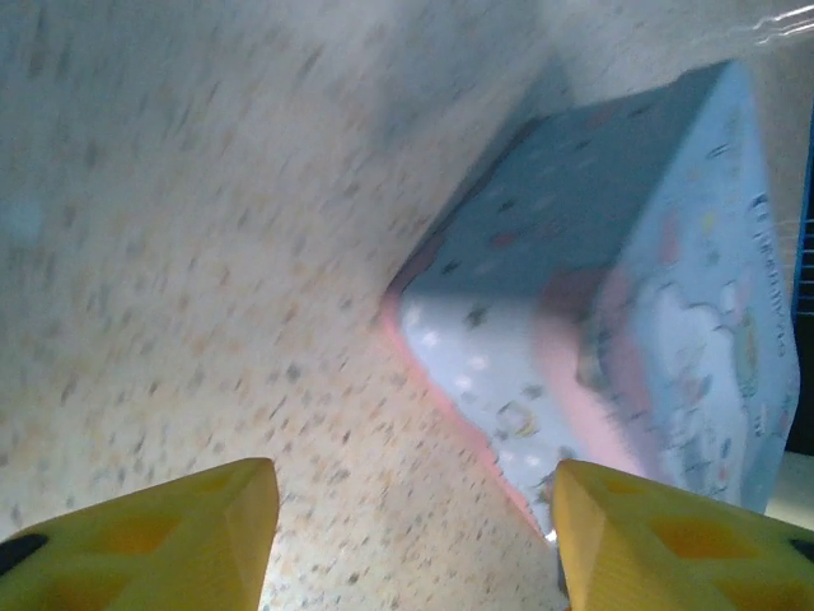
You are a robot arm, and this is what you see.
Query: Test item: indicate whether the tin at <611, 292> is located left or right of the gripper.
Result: right
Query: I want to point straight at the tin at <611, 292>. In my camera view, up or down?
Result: up
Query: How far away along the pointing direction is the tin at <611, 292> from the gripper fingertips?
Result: 3.5 cm
